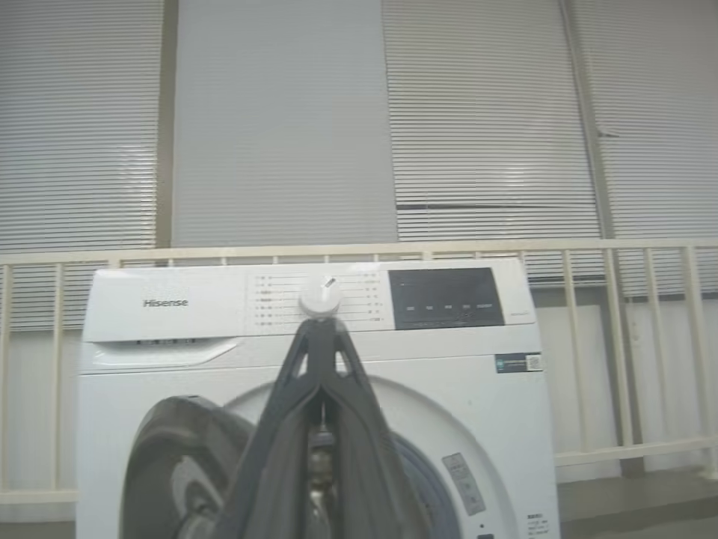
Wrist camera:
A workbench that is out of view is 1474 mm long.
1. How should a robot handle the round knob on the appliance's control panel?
Grip it lightly around its edge and rotate it gently without pulling on it.
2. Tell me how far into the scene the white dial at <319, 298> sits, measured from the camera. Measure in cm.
43.8cm
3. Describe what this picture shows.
A dark gripper points toward a white Hisense washing machine with its round door open, in front of a pale railing and windows covered by blinds.
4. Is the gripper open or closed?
It looks closed.
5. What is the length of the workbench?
The workbench is 1474 mm long.
